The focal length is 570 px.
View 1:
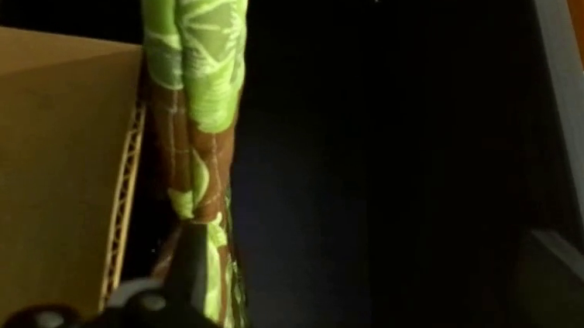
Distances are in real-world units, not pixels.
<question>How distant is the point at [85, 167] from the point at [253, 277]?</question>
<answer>0.426 metres</answer>
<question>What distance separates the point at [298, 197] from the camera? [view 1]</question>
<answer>0.704 metres</answer>
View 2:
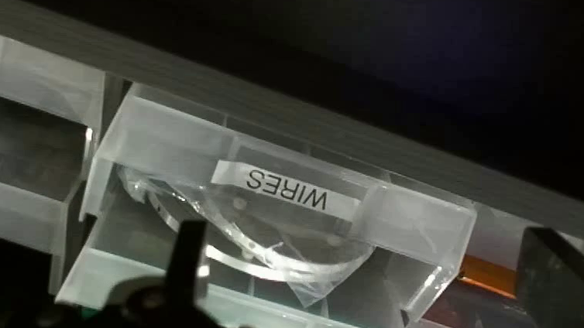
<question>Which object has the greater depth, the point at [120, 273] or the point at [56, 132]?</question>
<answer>the point at [56, 132]</answer>
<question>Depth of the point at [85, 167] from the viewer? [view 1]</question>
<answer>0.251 metres</answer>
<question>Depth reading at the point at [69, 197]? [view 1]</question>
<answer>0.246 metres</answer>
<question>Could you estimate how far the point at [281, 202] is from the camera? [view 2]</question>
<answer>0.401 metres</answer>
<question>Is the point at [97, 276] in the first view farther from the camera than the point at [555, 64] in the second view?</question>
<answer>no</answer>
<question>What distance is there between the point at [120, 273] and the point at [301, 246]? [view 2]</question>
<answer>0.134 metres</answer>
